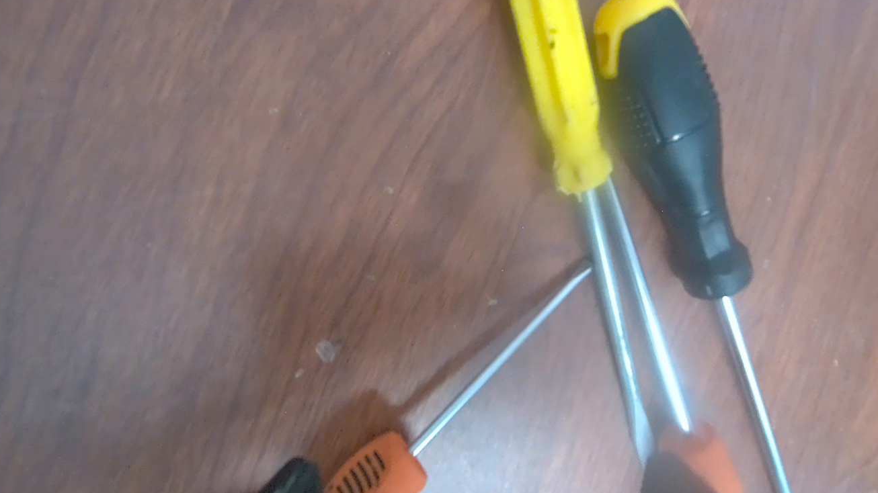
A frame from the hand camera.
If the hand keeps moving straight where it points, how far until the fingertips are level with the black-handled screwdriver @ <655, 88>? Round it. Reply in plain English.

6 cm.

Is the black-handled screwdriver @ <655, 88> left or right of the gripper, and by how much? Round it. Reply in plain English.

4 cm to the right, roughly.

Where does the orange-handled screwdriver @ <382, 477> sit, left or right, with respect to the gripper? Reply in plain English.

Easy: left.

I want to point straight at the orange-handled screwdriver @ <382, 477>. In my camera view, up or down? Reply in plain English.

Should be down.

